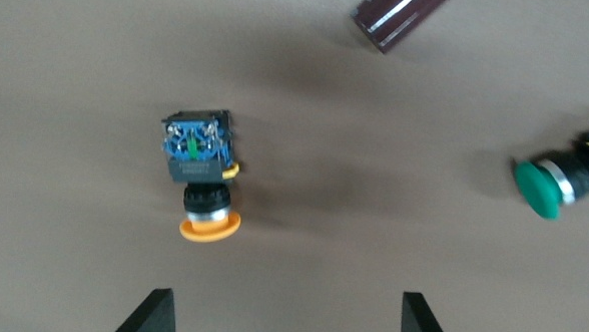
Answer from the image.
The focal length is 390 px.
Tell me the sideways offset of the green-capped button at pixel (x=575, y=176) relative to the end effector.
Looks like 163 millimeters right.
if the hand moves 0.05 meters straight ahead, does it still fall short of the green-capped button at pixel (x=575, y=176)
yes
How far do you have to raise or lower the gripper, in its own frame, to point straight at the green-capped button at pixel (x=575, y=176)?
Go 42 millimeters up.
